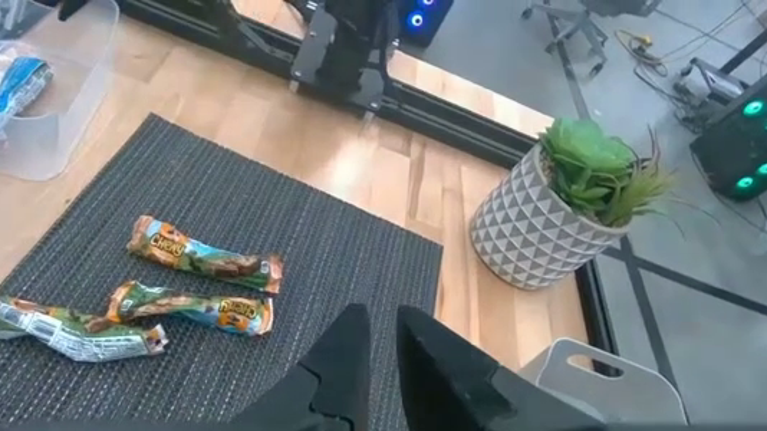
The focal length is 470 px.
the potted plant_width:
12 cm
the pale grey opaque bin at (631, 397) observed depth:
44 cm
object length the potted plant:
19 cm
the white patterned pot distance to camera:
49 cm
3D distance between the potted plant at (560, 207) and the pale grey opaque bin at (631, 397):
19 cm
